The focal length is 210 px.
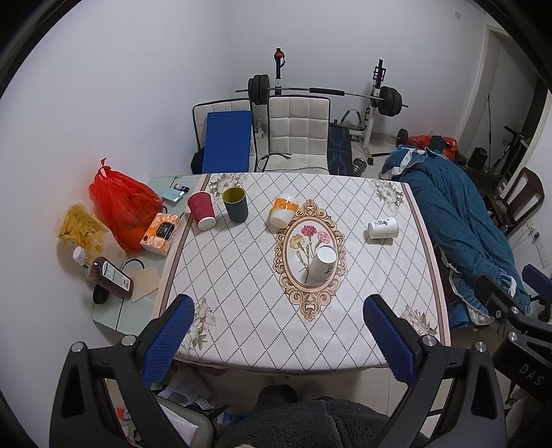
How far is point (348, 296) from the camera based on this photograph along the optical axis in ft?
1.792

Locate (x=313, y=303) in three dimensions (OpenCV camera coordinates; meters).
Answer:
(0.097, 0.191, 0.540)

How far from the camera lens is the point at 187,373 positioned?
2.742ft

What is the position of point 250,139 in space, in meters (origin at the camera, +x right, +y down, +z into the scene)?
(-0.172, -0.588, 1.233)

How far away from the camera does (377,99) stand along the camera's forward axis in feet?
5.540

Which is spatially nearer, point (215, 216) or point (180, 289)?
point (180, 289)

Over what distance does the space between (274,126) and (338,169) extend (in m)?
0.757

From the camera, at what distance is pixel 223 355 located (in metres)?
0.458

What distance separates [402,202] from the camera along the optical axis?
74.6cm

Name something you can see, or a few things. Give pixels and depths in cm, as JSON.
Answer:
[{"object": "bottle", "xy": [110, 277], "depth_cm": 45.5}, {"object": "orange-banded cup", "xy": [284, 211], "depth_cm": 64.5}, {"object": "red bag", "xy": [124, 207], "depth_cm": 57.3}, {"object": "tissue box", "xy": [160, 234], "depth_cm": 61.6}, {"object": "dark green cup", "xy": [235, 204], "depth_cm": 62.8}, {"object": "red cup", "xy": [202, 210], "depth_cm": 65.4}]

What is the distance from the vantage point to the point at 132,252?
2.076 feet

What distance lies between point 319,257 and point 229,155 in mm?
985

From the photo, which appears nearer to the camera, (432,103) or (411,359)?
(411,359)

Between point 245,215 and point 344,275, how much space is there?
0.368 m

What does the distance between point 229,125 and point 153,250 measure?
0.953 meters

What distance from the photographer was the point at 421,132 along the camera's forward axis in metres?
2.132

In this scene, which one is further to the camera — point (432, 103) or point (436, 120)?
point (436, 120)

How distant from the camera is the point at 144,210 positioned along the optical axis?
63.6 centimetres
